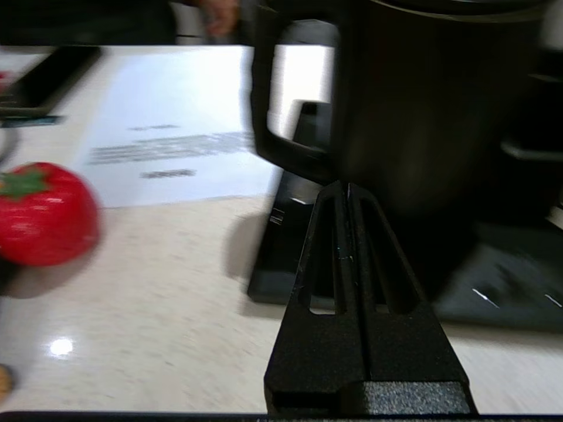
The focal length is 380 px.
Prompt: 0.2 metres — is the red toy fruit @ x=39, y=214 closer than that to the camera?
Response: No

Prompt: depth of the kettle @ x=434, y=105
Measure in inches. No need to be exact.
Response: 8 inches

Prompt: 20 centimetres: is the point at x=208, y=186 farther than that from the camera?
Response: Yes

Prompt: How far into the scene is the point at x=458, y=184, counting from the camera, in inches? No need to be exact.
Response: 10 inches

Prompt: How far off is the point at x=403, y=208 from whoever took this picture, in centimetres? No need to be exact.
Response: 27 centimetres

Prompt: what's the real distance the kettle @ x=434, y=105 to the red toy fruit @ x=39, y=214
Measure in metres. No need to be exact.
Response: 0.27 metres

